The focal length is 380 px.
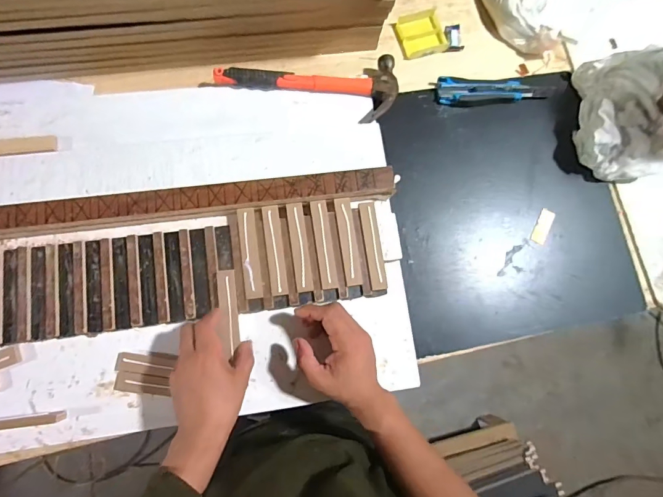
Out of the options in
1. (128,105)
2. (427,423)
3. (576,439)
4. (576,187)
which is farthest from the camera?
(576,439)

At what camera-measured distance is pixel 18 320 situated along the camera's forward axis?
422mm

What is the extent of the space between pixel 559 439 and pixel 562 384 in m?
0.186

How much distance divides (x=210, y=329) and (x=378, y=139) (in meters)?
0.325

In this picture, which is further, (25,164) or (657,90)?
(657,90)

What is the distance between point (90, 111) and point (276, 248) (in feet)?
1.044

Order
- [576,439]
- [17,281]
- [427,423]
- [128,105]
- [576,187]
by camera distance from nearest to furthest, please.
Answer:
1. [17,281]
2. [128,105]
3. [576,187]
4. [427,423]
5. [576,439]

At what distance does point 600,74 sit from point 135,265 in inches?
27.14

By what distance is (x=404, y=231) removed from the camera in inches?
20.79

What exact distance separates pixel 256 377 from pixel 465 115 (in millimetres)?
469

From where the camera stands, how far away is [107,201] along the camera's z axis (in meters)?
0.440

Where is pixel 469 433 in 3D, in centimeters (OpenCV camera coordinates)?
(44.2, 59.7, 123.4)

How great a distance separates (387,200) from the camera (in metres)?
0.510

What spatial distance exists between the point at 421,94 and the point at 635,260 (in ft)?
1.282

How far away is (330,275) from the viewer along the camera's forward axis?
0.469 m

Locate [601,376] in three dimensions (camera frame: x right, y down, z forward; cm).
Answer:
(95.6, 45.5, 137.8)

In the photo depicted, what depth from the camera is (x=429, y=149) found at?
554 millimetres

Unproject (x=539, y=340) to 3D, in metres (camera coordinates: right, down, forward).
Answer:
(0.708, 0.312, 1.313)

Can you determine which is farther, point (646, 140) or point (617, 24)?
point (617, 24)

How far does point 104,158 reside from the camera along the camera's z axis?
0.471 m

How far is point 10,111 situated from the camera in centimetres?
47.7

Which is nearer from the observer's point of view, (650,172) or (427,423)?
(650,172)

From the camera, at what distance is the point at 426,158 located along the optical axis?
0.552m
